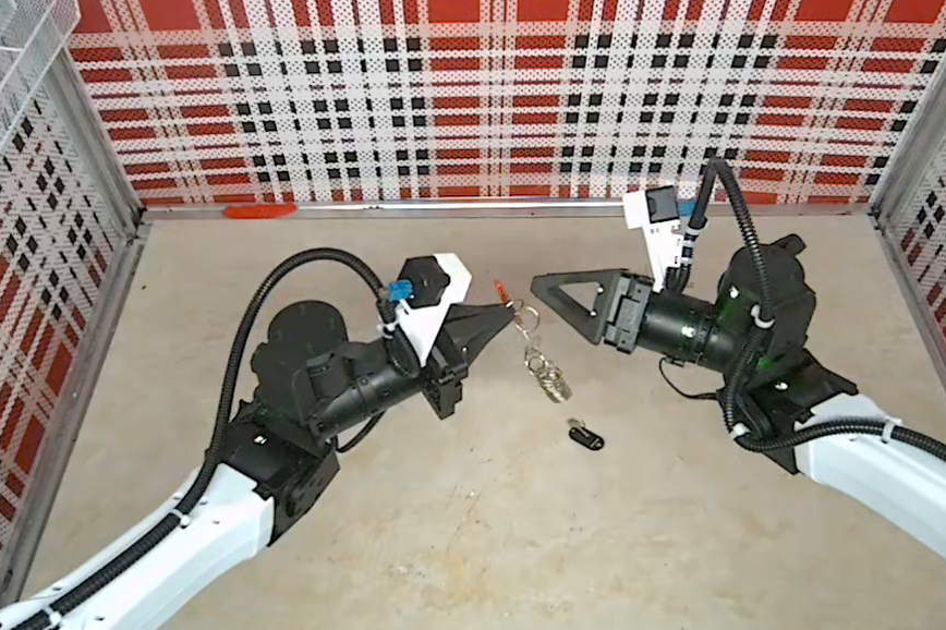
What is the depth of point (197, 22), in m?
1.047
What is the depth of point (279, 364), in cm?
56.4
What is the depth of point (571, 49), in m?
1.092
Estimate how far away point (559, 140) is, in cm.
122.3
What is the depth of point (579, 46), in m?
1.087
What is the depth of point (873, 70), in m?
1.104
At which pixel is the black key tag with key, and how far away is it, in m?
(580, 432), 0.989 m
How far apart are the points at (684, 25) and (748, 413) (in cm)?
62.4
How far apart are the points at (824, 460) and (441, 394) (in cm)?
29.3
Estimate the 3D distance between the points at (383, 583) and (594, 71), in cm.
72.6
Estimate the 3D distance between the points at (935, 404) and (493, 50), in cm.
74.1
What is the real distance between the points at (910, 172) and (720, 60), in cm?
35.2
